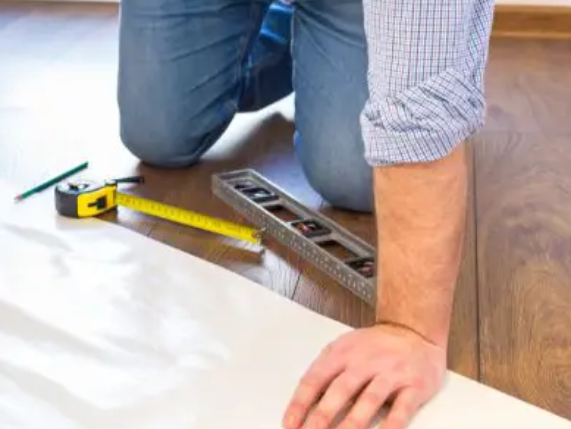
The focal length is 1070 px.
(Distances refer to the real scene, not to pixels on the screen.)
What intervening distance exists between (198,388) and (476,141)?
969 mm

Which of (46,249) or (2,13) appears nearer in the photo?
(46,249)

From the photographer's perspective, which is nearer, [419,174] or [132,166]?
[419,174]

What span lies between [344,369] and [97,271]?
0.40m

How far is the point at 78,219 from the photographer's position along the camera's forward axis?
4.61 ft

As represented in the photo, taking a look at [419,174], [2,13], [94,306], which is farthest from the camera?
[2,13]

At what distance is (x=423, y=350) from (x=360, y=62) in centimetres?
61

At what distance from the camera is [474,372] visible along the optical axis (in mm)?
1135

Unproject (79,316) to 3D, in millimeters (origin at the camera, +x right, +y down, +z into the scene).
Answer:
(-224, 111, 1156)

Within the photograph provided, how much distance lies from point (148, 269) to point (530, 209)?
61cm

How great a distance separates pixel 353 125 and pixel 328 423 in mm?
656

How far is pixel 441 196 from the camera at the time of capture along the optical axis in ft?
3.20

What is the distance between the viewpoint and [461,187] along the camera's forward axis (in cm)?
99

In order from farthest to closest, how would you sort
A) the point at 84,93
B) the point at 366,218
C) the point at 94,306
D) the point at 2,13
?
the point at 2,13, the point at 84,93, the point at 366,218, the point at 94,306

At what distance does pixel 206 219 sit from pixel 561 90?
1041 millimetres

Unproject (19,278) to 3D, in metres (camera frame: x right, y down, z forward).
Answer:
(-0.31, 0.07, 1.23)

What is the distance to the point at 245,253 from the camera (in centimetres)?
139

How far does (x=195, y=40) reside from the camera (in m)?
1.66

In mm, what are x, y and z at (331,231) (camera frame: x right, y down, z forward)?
(61, 23, 1437)

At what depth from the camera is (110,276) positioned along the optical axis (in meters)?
1.25

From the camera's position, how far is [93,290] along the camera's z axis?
3.99ft

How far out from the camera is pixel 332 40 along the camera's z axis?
153 cm

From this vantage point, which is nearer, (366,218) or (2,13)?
(366,218)
